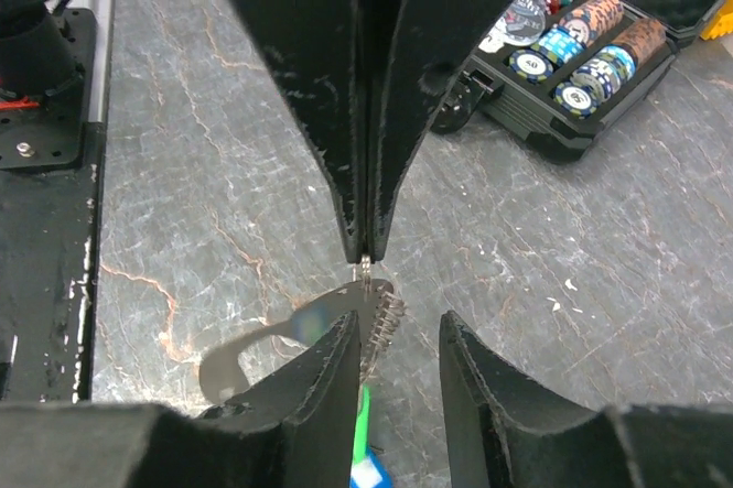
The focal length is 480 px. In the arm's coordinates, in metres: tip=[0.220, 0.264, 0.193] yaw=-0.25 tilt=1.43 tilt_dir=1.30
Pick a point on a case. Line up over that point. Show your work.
Case: at (493, 90)
Where the gripper would land: (358, 437)
Offset right in the image ≈ 0.098 m
Offset up in the image ≈ 0.280 m
Image right, in the arm's axes = (cos(yaw), sin(yaw)) = (cos(-0.25), sin(-0.25)) = (0.969, -0.247)
Image up, in the arm's axes = (-sin(yaw), cos(yaw)) = (0.247, 0.969)
Move = offset right * image right + offset up * image up = 0.098 * (0.969, -0.247) + 0.280 * (0.247, 0.969) = (0.164, 0.247) m
New position = tip + move = (0.220, 0.264) + (0.164, 0.247) = (0.384, 0.511) m
Distance to move = sqrt(0.164^2 + 0.247^2) = 0.296 m
Already lined up (within 0.02 m)? 0.296 >= 0.02, so no
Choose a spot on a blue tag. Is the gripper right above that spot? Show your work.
Blue tag: at (369, 481)
Where the gripper would land: (358, 437)
Offset right in the image ≈ 0.008 m
Offset up in the image ≈ -0.027 m
Image right, in the arm's axes = (cos(yaw), sin(yaw)) = (cos(-0.25), sin(-0.25)) = (0.969, -0.247)
Image up, in the arm's axes = (-sin(yaw), cos(yaw)) = (0.247, 0.969)
Move = offset right * image right + offset up * image up = 0.008 * (0.969, -0.247) + (-0.027) * (0.247, 0.969) = (0.001, -0.028) m
New position = tip + move = (0.220, 0.264) + (0.001, -0.028) = (0.221, 0.236) m
Distance to move = sqrt(0.001^2 + (-0.028)^2) = 0.028 m
Lined up (within 0.02 m)? 0.028 >= 0.02, so no
